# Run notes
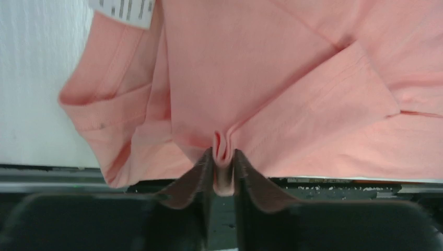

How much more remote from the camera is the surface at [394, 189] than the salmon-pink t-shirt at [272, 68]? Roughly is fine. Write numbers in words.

Eighteen centimetres.

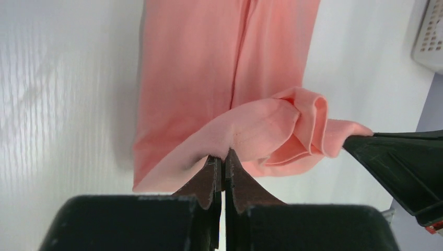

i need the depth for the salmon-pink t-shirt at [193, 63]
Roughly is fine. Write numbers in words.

Twenty-three centimetres.

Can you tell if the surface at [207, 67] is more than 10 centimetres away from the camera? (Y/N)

Y.

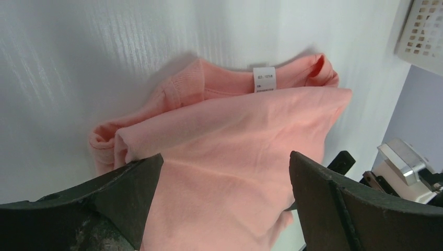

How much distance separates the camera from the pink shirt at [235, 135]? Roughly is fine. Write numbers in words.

Seventeen centimetres.

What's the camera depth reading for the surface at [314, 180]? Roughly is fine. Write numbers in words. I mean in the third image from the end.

Twenty-nine centimetres.

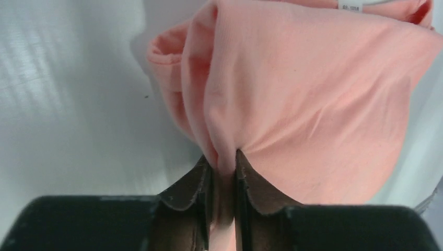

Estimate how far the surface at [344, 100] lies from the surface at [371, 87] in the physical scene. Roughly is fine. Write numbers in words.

Four centimetres.

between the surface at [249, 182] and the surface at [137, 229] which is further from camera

The surface at [249, 182].

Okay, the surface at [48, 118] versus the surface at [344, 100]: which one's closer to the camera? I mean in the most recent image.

The surface at [48, 118].

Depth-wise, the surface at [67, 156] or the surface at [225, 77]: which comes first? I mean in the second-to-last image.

The surface at [67, 156].

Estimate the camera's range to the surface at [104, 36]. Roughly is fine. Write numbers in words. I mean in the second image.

Nineteen centimetres.

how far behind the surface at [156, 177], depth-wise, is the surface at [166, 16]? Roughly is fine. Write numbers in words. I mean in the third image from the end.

Three centimetres.

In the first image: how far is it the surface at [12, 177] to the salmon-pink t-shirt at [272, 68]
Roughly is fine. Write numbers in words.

Twenty-two centimetres.

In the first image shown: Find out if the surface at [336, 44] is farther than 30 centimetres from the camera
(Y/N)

N.

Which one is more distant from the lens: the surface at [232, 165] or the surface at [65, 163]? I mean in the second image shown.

The surface at [65, 163].

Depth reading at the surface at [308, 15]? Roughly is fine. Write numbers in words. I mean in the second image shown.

Twenty-nine centimetres.

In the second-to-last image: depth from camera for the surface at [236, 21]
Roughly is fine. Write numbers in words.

Sixteen centimetres.

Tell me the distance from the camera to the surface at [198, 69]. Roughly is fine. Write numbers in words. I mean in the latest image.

Twelve centimetres.

